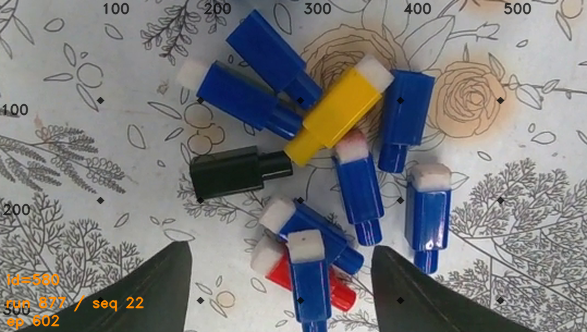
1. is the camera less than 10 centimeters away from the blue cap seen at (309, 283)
No
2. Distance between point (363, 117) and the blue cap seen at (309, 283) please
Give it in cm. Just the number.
5.9
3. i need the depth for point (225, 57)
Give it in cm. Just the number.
15.4
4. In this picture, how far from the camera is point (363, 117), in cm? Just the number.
15.9
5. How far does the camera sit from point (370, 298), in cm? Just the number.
18.4
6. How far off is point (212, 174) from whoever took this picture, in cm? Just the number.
15.4
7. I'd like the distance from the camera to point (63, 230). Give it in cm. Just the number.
16.8
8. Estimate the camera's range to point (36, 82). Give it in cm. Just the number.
15.3
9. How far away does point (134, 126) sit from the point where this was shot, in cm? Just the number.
15.9
